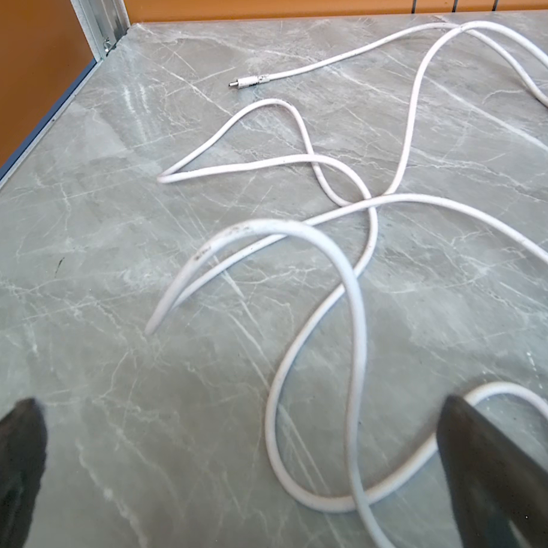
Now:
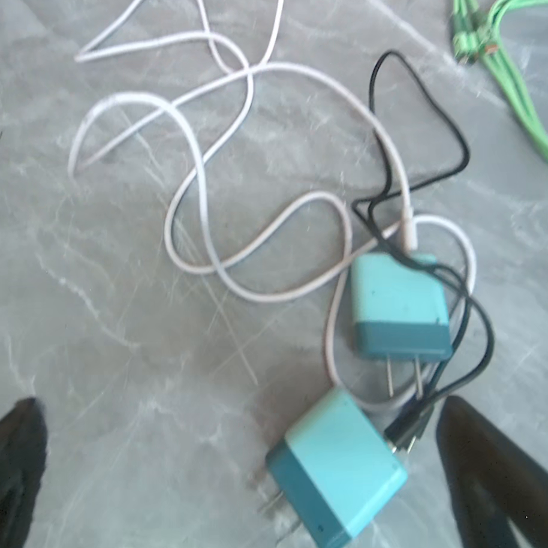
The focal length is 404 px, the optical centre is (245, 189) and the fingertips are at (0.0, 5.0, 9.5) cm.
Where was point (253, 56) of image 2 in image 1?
[373, 184]
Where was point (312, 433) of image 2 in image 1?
out of view
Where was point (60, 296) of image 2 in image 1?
[101, 522]
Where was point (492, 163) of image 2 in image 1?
out of view
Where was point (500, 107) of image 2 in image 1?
out of view
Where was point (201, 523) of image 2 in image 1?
out of view
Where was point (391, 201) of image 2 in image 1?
out of view
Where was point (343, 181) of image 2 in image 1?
[535, 367]
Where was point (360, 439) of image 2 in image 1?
out of view
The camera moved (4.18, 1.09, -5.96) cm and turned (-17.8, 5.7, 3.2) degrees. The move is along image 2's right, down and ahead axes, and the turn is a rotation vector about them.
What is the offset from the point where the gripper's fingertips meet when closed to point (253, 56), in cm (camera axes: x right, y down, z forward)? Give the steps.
Match in image 1: (373, 184)
Lens distortion: small
Without the rotation = (373, 184) rotated by (17.8, -5.7, -3.2) degrees = (331, 49)
Parallax in x = 331 - 253 = 78 px
Pixels from centre = 331 - 245 = 86 px
Depth = (focal length × move right - pixels from centre × move ahead) / parallax = (404 × 4.18 - 86 × (-5.96)) / 78 = (1688.72 - (-512.56)) / 78 = 2201.28 / 78 = 28.2 cm
Right of the camera ≈ 0.6 cm
Down from the camera ≈ -8.7 cm
From the fingertips = (right, down, depth) - fingertips = (0.6, -8.7, 28.2) - (0.0, 5.0, 9.5) = (0.6, -13.7, 18.7) cm
Would the fingertips close on that exact spot? no
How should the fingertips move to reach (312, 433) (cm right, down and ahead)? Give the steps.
Match in image 1: out of view, so can't triangulate
Depth by eye ≈ 16.9 cm
Right of the camera ≈ 2.8 cm
Down from the camera ≈ 9.6 cm
From the fingertips = (right, down, depth) - fingertips = (2.8, 9.6, 16.9) - (0.0, 5.0, 9.5) = (2.8, 4.6, 7.4) cm
Would the fingertips close on that exact spot? no
